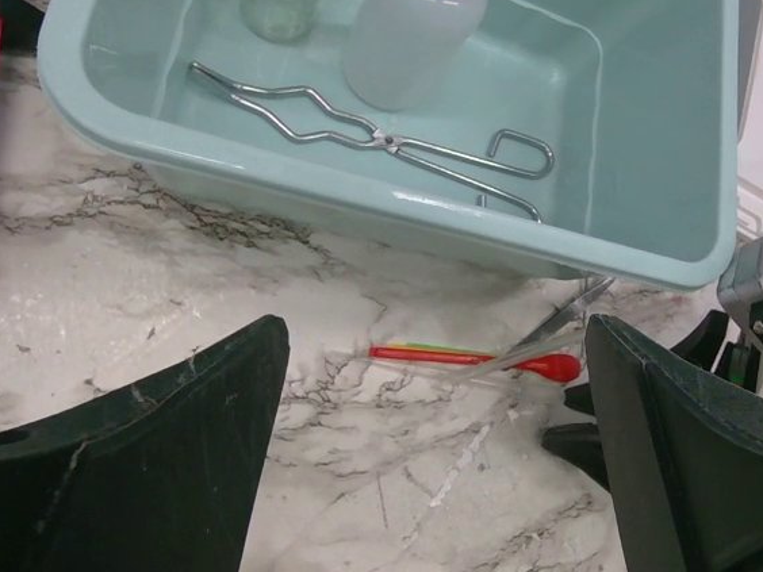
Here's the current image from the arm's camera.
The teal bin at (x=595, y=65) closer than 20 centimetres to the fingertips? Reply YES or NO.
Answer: NO.
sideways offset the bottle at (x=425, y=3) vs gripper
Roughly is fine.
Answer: Left by 1 centimetre.
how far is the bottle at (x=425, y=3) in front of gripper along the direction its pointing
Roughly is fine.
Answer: 19 centimetres.
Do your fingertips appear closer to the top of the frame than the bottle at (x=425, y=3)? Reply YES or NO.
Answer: NO.
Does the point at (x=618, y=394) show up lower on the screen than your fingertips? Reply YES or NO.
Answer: YES.
